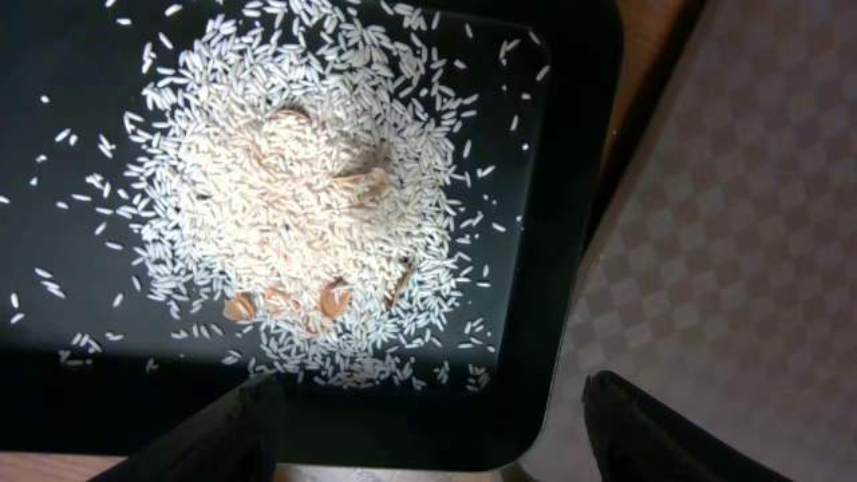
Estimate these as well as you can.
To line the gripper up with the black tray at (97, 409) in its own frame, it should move 13.7 cm to the left and 6.7 cm down.
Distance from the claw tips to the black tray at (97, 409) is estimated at 16.3 cm.
